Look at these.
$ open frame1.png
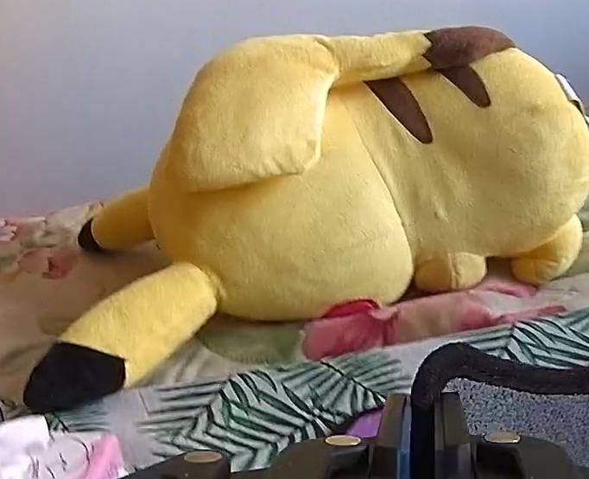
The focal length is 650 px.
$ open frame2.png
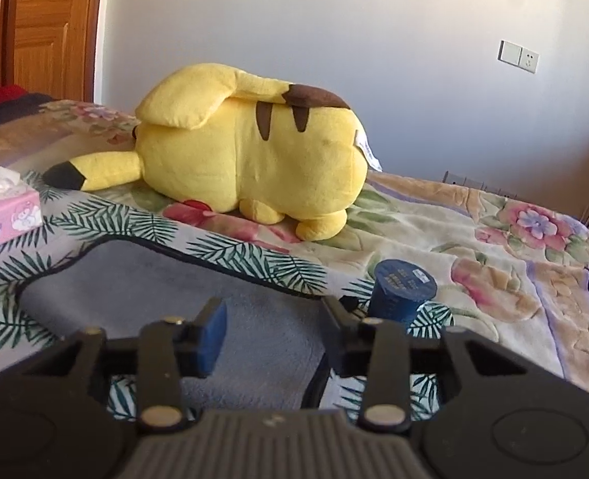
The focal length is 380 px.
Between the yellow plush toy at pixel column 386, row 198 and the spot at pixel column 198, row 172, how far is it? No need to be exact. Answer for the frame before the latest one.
My estimate is 147 millimeters.
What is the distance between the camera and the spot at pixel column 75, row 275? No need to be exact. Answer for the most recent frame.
Estimated at 341 millimeters.
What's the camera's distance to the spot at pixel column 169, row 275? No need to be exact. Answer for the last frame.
Estimated at 388 millimeters.
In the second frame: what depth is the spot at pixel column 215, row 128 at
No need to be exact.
Somewhere near 534 millimeters.
